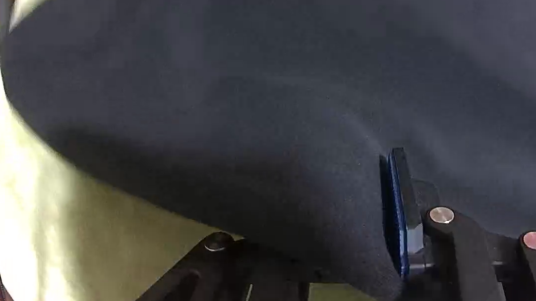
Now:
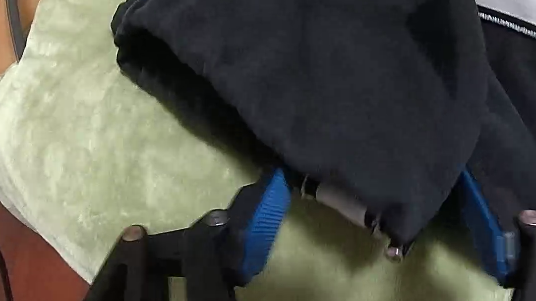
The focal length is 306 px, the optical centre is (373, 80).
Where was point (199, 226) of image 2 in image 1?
on the gripper
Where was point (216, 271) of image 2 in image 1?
on the gripper
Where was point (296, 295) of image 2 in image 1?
out of view
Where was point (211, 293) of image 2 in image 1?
on the gripper
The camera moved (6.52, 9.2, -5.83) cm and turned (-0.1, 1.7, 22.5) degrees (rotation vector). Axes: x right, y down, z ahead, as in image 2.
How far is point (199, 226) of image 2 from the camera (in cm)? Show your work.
Match in image 1: it moves with the camera, so can't triangulate
Depth by eye: about 6.8 cm
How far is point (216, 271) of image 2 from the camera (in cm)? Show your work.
Match in image 1: it moves with the camera, so can't triangulate
Depth by eye: about 5.4 cm
